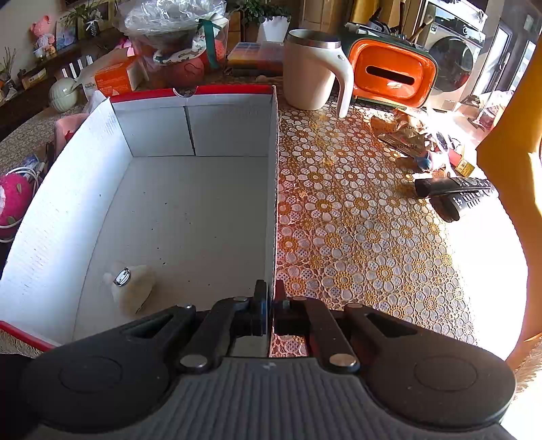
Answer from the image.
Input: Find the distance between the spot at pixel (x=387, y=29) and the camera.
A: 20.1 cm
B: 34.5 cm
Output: B: 34.5 cm
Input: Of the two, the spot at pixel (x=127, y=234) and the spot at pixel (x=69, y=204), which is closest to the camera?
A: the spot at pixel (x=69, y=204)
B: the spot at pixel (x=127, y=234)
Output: A: the spot at pixel (x=69, y=204)
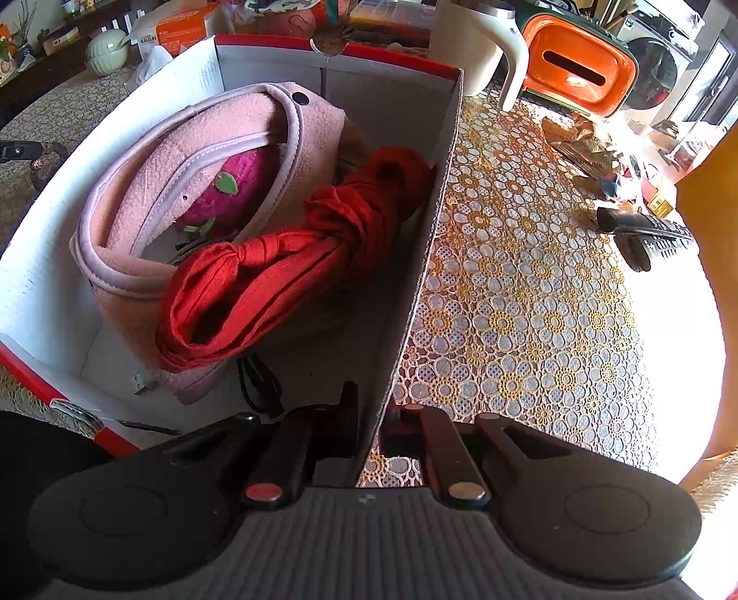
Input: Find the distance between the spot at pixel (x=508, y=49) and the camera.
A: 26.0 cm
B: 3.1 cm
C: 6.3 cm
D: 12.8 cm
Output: A: 26.0 cm
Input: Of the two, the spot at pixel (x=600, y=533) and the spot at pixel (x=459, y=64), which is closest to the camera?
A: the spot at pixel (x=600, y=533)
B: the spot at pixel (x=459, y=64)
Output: A: the spot at pixel (x=600, y=533)
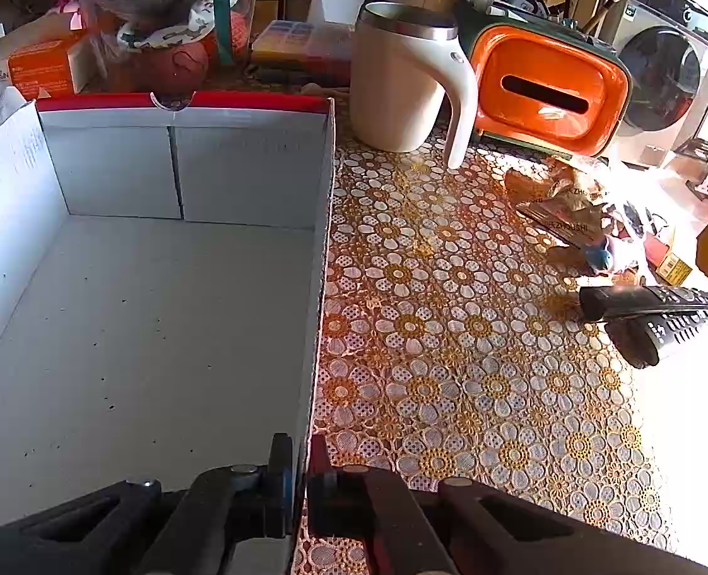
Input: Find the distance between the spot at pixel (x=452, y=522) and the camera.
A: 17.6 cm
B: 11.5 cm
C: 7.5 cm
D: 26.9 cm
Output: C: 7.5 cm
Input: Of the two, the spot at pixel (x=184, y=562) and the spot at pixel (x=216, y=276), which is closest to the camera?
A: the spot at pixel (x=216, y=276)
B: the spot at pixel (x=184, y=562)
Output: B: the spot at pixel (x=184, y=562)
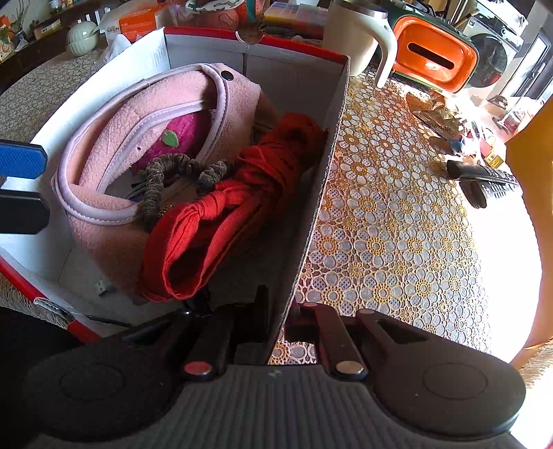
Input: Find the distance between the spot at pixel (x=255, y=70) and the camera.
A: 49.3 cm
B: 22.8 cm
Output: B: 22.8 cm
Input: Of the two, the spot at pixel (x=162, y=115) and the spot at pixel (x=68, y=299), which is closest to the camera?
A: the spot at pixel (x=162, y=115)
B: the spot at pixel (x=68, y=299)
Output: A: the spot at pixel (x=162, y=115)
